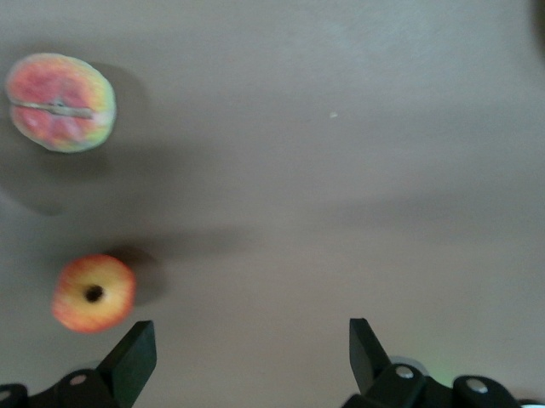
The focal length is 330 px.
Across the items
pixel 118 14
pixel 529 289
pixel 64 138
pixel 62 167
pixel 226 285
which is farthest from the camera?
pixel 529 289

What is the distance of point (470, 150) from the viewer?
36.1 cm

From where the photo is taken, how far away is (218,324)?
405mm

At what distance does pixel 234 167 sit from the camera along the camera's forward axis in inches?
13.49

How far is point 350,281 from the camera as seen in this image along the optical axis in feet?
1.320

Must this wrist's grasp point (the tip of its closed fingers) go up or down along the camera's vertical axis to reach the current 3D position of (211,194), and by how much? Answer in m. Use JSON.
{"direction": "up", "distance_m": 0.072}

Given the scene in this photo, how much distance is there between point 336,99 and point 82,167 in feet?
0.865

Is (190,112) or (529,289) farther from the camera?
(529,289)

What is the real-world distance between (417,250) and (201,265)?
0.845 feet

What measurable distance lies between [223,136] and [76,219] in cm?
17.9

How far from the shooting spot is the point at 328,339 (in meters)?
0.429

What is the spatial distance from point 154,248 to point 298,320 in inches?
7.71

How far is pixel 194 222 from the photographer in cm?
35.8

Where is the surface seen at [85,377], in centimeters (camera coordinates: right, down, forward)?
(-6.0, 5.5, 10.4)

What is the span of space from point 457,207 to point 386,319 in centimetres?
16.7

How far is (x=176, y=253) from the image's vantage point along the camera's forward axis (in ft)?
1.209

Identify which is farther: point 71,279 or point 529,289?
point 529,289

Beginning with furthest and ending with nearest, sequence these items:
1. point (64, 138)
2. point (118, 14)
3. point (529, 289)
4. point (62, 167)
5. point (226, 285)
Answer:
1. point (529, 289)
2. point (226, 285)
3. point (62, 167)
4. point (118, 14)
5. point (64, 138)

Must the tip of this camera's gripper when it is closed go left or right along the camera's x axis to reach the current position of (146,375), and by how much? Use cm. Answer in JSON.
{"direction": "left", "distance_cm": 4.4}

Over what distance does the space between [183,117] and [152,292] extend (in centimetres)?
20.4

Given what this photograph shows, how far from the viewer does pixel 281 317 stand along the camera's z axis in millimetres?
410

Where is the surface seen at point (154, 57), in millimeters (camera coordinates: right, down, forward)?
(-111, -137, 302)

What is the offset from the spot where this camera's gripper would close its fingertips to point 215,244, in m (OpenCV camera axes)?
(-0.055, -0.016, 0.205)

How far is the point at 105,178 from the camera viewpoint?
33.3cm

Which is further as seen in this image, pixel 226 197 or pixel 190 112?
pixel 226 197

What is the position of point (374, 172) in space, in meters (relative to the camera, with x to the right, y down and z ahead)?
(0.109, -0.036, 0.359)

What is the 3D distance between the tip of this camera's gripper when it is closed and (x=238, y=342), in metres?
0.281
